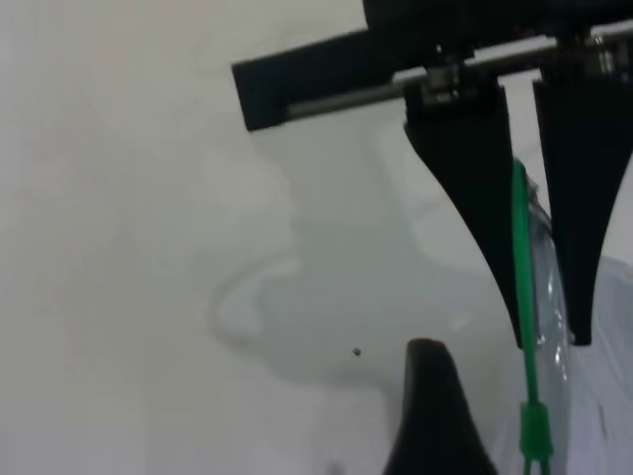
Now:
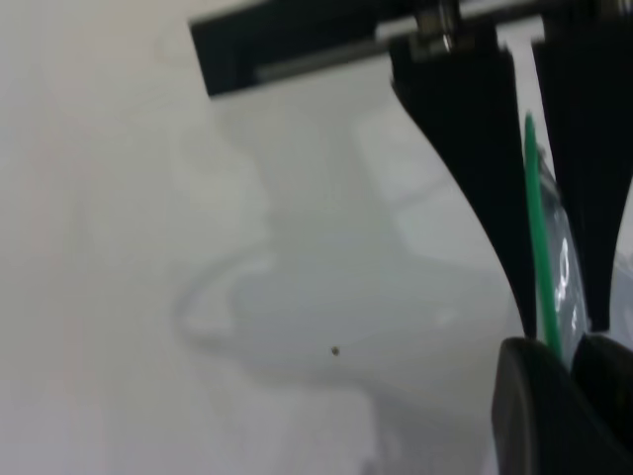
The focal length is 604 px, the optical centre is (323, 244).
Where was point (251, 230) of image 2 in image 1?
[278, 237]
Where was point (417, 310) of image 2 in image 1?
[432, 315]
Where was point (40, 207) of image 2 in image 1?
[84, 213]
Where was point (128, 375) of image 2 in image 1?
[164, 370]
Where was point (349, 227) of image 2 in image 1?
[369, 235]
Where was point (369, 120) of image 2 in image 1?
[390, 133]
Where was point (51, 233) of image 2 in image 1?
[95, 237]
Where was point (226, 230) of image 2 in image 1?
[254, 236]
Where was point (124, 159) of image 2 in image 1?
[160, 169]
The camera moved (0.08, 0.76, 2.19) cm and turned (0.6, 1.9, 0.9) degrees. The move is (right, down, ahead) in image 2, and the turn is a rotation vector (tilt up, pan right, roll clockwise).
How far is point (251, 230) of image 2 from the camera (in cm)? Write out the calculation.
Match in image 1: (278, 237)
Lens distortion: small
Corrected for the turn = (278, 237) rotated by (-0.6, -1.9, -0.9) degrees = (258, 244)
Shift in y = 244 - 230 = 14 px
Pixels from centre = 244 - 244 = 0 px
Depth = (focal length * move down - pixels from centre * move ahead) / shift = (604 * 0.76 - 0 * 2.19) / 14 = (459.04 - 0) / 14 = 459.04 / 14 = 32.8 cm
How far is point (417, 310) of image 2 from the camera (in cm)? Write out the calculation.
Match in image 1: (432, 315)
Lens distortion: small
Corrected for the turn = (432, 315) rotated by (-0.6, -1.9, -0.9) degrees = (413, 319)
Shift in y = 319 - 310 = 9 px, too small to triangulate
Depth ≈ 30.8 cm
